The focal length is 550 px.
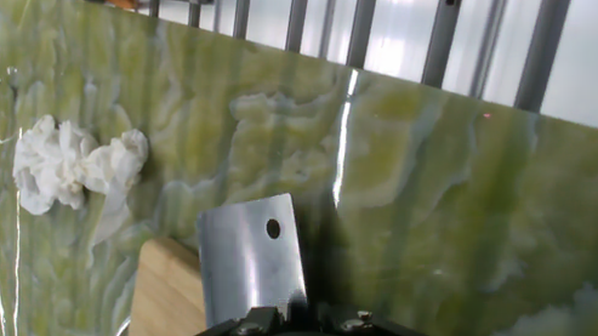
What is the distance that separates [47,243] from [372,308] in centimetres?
32.5

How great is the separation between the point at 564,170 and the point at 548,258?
3.6 centimetres

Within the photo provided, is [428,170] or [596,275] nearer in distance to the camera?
[596,275]

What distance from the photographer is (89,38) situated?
0.406 m

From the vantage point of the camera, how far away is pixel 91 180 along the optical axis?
391mm

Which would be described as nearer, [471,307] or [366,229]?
[471,307]

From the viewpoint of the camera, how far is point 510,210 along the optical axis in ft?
0.740

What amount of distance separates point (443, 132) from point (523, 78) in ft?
0.132

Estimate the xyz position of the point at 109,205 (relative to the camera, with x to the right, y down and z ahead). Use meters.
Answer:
(-0.137, 0.027, 0.401)

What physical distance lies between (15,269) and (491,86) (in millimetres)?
474

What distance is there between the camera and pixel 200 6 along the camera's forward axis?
0.331 m

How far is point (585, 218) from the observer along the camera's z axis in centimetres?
20.8

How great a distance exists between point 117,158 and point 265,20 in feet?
0.474

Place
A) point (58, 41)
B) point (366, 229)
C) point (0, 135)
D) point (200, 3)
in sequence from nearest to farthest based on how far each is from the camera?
point (366, 229), point (200, 3), point (58, 41), point (0, 135)

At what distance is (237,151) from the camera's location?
0.323 metres

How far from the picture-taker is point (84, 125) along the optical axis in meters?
0.423

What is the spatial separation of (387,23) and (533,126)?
0.267ft

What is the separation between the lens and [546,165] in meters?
0.215

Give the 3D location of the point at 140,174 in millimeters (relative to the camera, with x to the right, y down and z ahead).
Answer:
(-111, 4, 385)

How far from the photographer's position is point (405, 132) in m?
0.252

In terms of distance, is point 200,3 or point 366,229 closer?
point 366,229

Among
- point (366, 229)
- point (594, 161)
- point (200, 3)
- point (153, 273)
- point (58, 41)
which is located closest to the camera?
point (594, 161)

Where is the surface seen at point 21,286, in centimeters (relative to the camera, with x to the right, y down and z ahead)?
(-25.8, 11.0, 52.0)
